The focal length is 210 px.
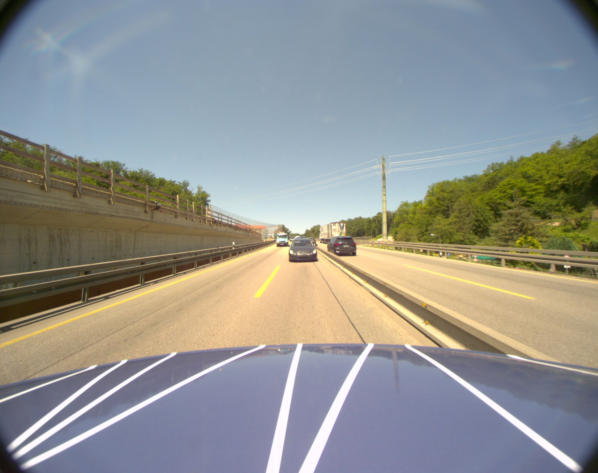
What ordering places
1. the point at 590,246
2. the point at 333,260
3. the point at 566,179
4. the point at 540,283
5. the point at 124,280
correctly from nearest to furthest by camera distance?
the point at 124,280
the point at 540,283
the point at 333,260
the point at 590,246
the point at 566,179

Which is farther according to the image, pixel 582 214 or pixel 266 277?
pixel 582 214

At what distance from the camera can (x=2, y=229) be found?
24.0 ft

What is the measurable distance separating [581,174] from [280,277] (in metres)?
78.4

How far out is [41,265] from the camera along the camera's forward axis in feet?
27.8

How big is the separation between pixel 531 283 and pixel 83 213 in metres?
17.6

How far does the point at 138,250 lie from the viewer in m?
13.6

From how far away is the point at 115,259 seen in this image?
11.9 metres

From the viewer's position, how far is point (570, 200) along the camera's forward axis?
5046 centimetres

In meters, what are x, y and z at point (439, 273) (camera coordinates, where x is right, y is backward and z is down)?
(6.01, -9.07, 1.48)

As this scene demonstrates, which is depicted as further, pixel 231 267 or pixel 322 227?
pixel 322 227

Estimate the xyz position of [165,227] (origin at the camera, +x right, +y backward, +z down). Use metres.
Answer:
(-9.67, -15.14, -0.82)

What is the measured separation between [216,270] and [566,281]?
14.4 m

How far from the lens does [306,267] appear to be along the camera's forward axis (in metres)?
11.5

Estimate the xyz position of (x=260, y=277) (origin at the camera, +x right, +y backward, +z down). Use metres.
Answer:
(-1.69, -9.01, 1.65)

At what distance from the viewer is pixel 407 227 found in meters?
79.2

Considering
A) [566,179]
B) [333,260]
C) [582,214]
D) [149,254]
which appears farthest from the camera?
[566,179]

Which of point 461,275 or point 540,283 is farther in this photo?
point 461,275

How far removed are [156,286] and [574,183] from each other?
8207 centimetres

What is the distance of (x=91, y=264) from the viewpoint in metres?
10.5

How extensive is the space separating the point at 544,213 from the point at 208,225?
270ft

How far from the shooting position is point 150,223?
13350 mm

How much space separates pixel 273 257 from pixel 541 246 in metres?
36.7
